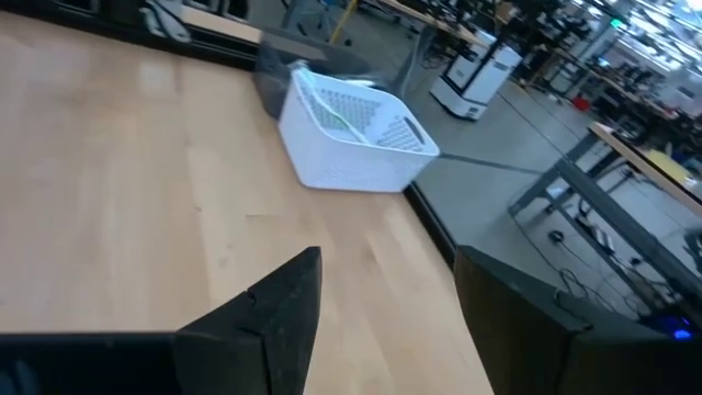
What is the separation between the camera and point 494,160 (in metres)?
3.30

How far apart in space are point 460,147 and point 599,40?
271.3cm

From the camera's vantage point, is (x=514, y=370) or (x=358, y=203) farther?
(x=358, y=203)

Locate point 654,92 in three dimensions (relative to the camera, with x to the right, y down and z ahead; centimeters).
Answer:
(342.6, -120.8, 396.2)

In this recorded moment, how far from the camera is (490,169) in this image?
10.250ft

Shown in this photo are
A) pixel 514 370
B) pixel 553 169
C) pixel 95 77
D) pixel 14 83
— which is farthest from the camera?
pixel 553 169

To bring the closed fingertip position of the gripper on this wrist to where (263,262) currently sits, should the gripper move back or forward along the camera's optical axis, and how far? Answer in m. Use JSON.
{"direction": "forward", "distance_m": 0.228}

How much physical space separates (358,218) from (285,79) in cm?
21.1

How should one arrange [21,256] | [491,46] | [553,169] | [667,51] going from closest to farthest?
[21,256] < [553,169] < [491,46] < [667,51]

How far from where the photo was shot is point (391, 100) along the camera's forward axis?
0.56 meters

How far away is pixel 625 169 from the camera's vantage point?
2.83 meters

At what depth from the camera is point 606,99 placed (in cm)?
429.1

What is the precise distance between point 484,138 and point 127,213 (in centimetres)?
373.3

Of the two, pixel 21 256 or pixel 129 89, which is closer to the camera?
pixel 21 256

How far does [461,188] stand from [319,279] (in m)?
2.64

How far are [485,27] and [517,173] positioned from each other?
4.936ft

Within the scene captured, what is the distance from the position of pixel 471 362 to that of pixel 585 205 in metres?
2.78

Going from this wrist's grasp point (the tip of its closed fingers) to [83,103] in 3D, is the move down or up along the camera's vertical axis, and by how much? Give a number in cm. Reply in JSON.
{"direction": "up", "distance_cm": 11.9}

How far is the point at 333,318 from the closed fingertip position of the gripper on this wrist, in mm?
241

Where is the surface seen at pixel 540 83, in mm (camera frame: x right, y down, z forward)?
(2557, -1569, 4773)

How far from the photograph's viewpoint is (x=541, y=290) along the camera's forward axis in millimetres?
73

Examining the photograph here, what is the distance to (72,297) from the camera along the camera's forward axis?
0.795ft

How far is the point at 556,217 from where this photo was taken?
9.775ft

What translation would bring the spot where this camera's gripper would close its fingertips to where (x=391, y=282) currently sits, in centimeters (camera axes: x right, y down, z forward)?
(3.3, 7.5, 28.7)

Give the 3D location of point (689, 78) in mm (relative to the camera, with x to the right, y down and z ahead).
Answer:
(3621, -1297, 3759)

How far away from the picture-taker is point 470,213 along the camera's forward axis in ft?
7.87

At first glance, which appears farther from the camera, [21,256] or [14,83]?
[14,83]
